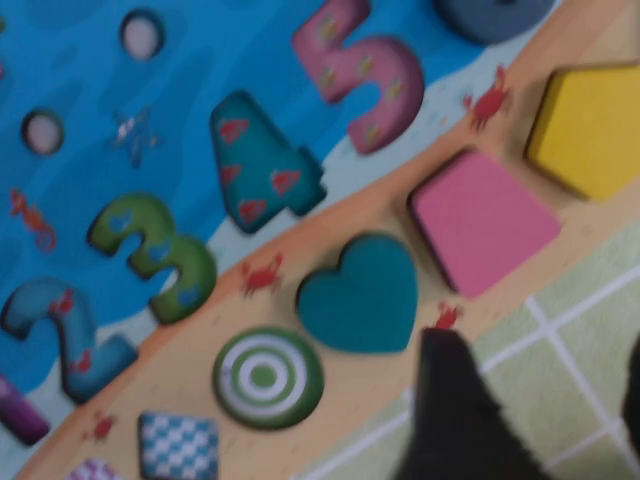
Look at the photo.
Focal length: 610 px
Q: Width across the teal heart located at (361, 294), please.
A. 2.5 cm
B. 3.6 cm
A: B. 3.6 cm
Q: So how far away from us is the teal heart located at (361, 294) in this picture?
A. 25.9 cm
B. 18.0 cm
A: B. 18.0 cm
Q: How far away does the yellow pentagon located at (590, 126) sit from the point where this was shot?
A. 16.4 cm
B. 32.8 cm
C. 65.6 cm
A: A. 16.4 cm
